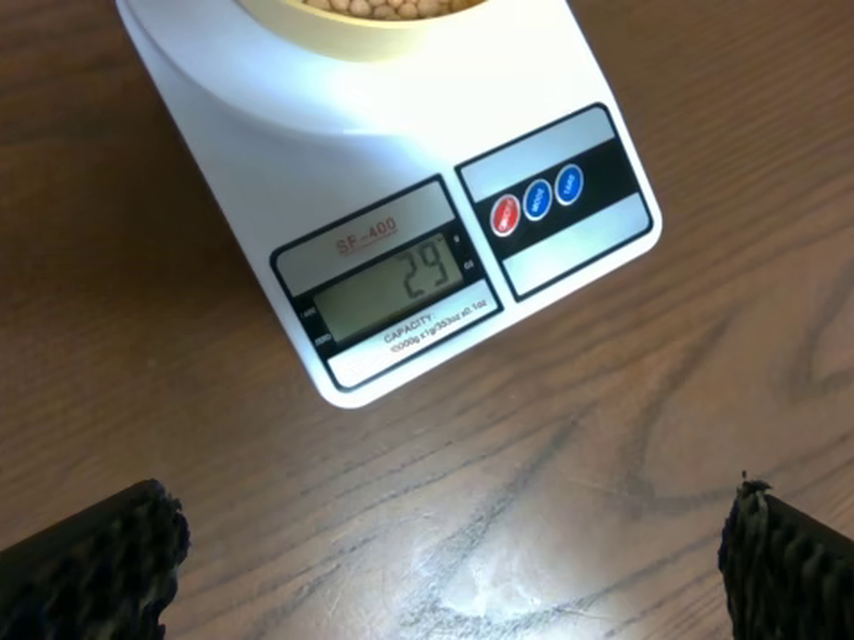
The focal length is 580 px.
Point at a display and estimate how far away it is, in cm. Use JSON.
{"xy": [395, 285], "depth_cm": 20.6}
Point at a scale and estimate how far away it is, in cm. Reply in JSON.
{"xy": [427, 180], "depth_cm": 20.8}
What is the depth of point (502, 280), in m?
0.217
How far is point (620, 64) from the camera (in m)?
0.252
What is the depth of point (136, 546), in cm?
8.5
